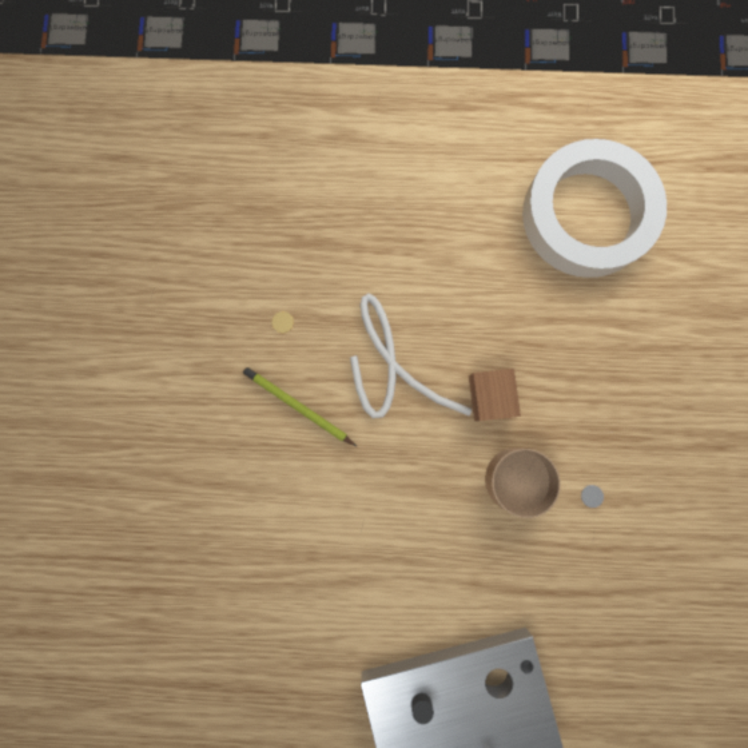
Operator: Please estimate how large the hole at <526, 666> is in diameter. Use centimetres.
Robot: 1.0
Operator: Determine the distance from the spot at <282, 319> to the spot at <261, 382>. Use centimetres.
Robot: 5.6
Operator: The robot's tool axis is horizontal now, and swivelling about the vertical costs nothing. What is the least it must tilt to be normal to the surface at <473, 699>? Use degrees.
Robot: 90
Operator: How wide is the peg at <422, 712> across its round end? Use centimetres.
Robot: 1.6
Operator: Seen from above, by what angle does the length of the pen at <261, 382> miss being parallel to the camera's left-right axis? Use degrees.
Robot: 34
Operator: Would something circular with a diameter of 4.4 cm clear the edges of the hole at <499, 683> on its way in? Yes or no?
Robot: No.
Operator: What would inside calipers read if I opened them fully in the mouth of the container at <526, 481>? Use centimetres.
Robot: 5.0
